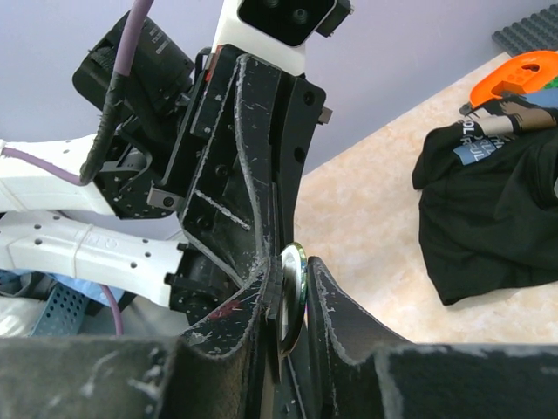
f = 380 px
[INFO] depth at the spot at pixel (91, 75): 0.254 metres
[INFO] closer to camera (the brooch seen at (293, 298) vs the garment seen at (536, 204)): the brooch
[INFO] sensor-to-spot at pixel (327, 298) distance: 0.099 metres
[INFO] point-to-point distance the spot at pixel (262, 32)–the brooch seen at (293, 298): 0.145 metres
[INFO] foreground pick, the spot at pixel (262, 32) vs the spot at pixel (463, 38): the spot at pixel (262, 32)
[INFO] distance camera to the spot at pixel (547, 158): 0.369 metres
